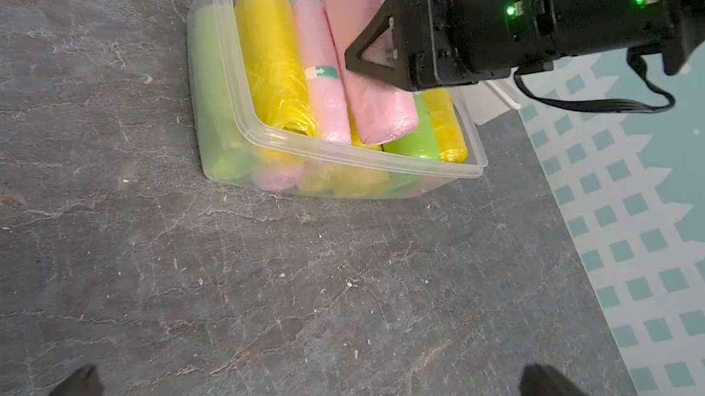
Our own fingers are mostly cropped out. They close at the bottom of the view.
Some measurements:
lateral correction for the held roll at [350, 3] = right
vertical aim offset for the held roll at [350, 3], gripper frame (meters; use signs: + is up) = +0.033
forward distance from fingertips along the approach axis to the held roll at [350, 3] (meters) = 0.309
